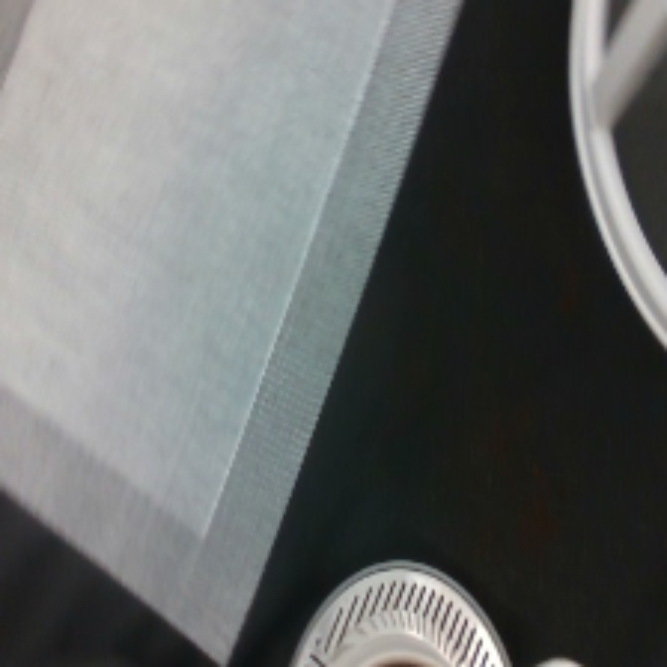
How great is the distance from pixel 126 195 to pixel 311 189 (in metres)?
0.127

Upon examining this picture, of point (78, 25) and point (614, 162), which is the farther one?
point (78, 25)

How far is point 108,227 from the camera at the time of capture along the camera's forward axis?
0.503 m

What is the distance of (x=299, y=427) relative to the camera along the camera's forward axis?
488 mm

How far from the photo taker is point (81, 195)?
19.90 inches

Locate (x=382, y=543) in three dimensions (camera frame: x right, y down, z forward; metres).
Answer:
(0.025, 0.091, 0.479)

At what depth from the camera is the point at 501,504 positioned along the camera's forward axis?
481 millimetres

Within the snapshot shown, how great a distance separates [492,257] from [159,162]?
0.233m

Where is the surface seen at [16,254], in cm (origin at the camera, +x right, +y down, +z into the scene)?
(-22.3, -3.6, 50.3)

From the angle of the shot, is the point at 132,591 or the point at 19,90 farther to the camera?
the point at 19,90

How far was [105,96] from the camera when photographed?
1.676 feet

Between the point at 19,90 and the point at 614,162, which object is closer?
the point at 614,162

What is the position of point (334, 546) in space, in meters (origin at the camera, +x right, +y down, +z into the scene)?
(-0.006, 0.093, 0.480)

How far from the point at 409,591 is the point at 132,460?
192mm

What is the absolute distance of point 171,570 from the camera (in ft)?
1.579

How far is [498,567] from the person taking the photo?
477 mm

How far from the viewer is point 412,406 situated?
19.20 inches

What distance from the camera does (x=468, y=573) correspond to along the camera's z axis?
47.7cm

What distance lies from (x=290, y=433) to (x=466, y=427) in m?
0.117

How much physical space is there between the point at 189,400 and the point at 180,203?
9.1 centimetres

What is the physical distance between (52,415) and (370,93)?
0.852 ft
